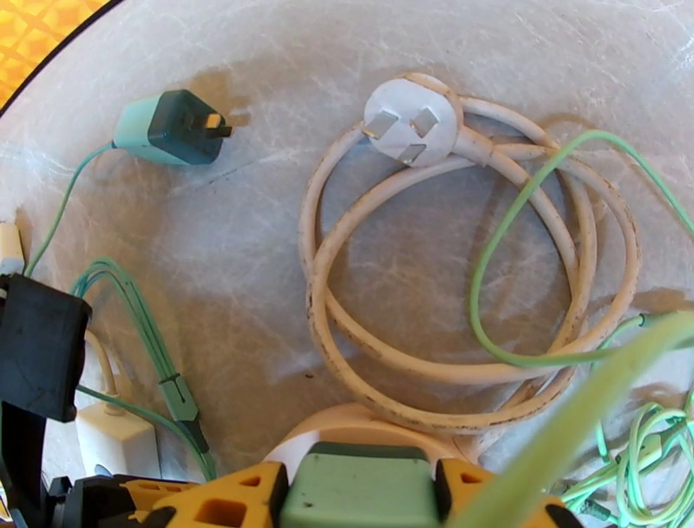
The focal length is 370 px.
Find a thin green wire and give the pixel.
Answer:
(486, 260)

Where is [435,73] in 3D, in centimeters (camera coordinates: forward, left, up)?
(14.2, -3.4, 9.5)

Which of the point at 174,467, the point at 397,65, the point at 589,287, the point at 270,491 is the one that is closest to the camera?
the point at 270,491

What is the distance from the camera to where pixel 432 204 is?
0.142m

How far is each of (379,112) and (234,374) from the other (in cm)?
12.7

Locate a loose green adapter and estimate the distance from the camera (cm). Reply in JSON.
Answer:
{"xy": [169, 128], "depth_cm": 12.6}

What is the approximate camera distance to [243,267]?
0.518 ft

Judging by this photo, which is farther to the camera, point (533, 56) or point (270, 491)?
point (533, 56)

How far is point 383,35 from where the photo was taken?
0.147 metres

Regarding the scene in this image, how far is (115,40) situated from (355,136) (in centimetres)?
25.7

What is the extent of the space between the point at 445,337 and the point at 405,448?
0.052 meters

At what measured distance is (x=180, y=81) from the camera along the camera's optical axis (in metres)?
0.172

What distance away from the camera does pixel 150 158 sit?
0.503 ft

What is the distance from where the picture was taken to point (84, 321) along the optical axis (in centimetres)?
9.0

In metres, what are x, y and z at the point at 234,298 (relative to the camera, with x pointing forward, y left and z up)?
(0.159, 0.057, -0.006)

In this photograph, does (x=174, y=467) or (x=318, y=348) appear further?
(x=174, y=467)

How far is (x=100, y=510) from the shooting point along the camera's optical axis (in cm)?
9.3

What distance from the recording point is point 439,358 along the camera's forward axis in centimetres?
14.0

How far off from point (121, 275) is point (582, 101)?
25.2 centimetres

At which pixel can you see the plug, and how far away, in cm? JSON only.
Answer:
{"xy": [360, 491], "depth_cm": 7.7}
